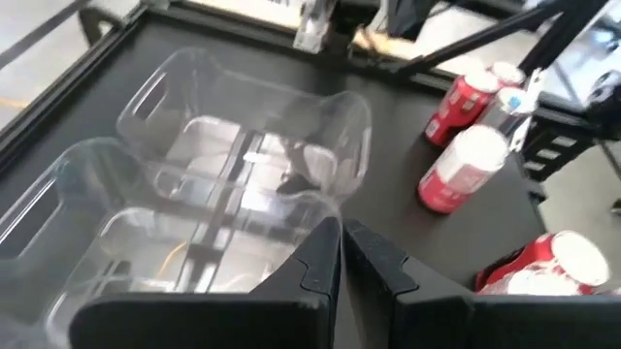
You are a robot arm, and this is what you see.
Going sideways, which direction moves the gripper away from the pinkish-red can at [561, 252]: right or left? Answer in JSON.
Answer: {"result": "left"}
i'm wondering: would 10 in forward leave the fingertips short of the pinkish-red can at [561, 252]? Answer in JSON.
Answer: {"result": false}
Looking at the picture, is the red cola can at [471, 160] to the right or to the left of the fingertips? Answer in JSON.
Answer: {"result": "right"}
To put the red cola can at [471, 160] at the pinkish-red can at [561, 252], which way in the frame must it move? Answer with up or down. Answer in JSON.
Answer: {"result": "down"}
